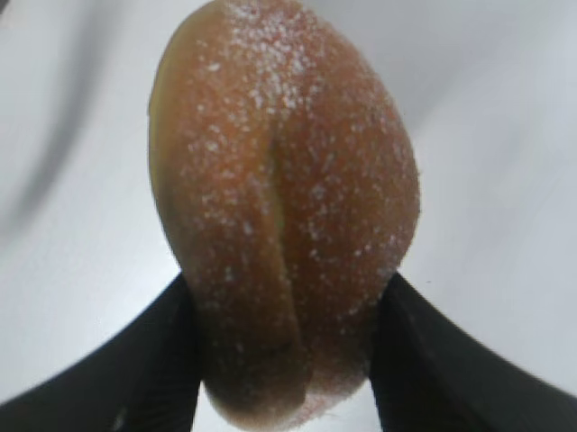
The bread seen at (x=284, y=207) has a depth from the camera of 9cm.
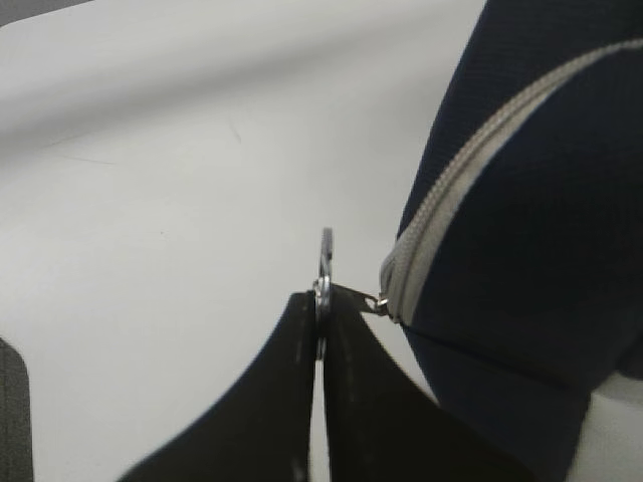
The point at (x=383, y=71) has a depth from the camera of 42cm.
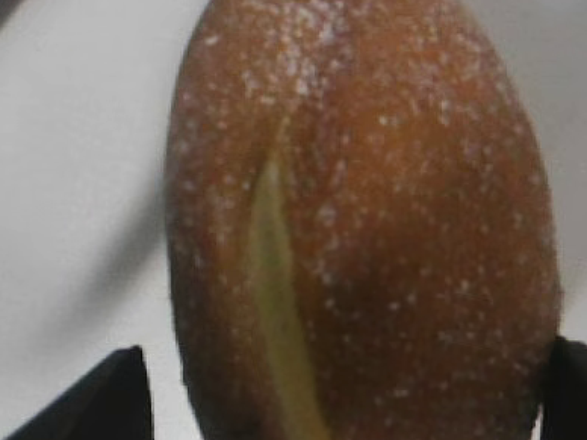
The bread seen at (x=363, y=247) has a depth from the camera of 10cm.
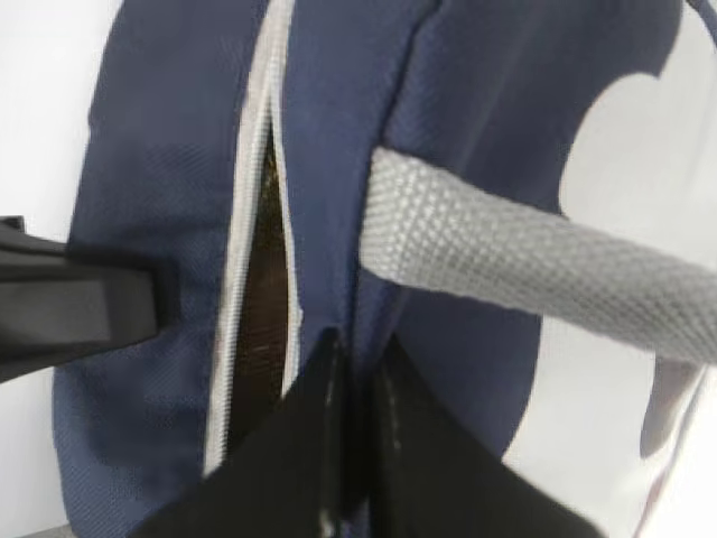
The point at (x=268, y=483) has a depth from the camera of 7cm.
